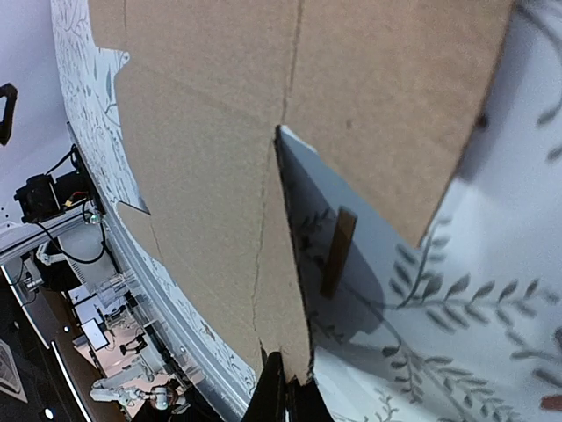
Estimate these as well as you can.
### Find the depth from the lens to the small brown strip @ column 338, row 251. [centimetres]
7.2 centimeters

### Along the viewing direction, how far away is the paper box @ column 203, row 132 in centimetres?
9.6 centimeters

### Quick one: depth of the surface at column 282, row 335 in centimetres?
9.8 centimeters

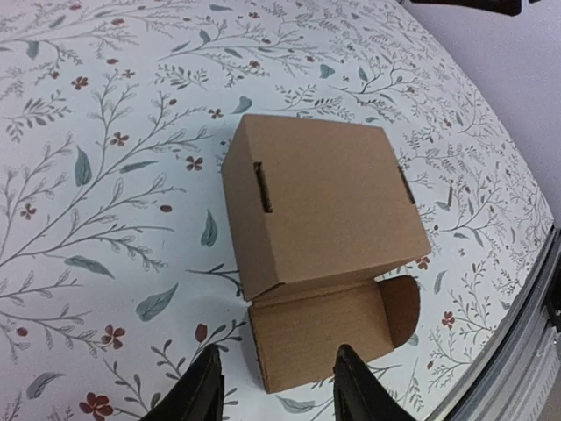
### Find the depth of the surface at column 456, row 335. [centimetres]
23.1 centimeters

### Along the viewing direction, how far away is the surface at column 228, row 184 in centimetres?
20.3 centimeters

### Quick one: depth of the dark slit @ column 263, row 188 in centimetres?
15.3 centimeters

